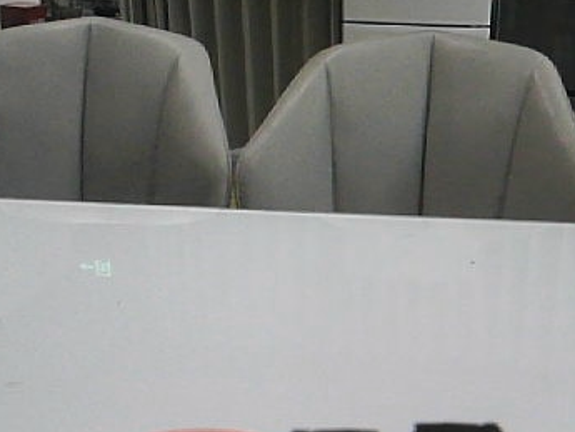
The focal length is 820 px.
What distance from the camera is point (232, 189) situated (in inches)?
43.96

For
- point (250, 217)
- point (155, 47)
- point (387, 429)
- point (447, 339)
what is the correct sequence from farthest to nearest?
point (155, 47) > point (250, 217) > point (447, 339) > point (387, 429)

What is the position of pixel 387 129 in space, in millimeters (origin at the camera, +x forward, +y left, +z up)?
(1168, -142, 123)

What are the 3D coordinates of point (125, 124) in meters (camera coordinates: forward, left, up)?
(1.221, 0.229, 0.130)

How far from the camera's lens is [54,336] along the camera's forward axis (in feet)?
2.069

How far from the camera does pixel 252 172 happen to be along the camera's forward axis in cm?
110.4

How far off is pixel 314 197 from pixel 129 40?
36.1 cm

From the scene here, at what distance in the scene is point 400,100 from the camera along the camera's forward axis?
1.170m

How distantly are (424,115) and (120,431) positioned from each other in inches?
30.74

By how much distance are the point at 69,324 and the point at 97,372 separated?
0.285 feet

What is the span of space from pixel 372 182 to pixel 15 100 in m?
0.523

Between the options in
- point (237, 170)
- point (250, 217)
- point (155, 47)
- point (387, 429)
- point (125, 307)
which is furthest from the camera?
point (155, 47)

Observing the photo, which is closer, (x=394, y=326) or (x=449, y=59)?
(x=394, y=326)

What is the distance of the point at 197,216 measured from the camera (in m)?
0.901

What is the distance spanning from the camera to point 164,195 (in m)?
1.180

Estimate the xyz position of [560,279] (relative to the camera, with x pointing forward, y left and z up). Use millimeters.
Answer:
(704, -241, -55)

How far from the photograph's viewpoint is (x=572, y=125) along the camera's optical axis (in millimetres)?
1034

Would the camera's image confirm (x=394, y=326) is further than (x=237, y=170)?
No

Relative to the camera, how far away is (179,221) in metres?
0.884

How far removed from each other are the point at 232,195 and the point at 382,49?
11.98 inches

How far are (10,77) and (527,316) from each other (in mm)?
882

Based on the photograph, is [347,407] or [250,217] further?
[250,217]

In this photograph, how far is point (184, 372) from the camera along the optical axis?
1.868 ft
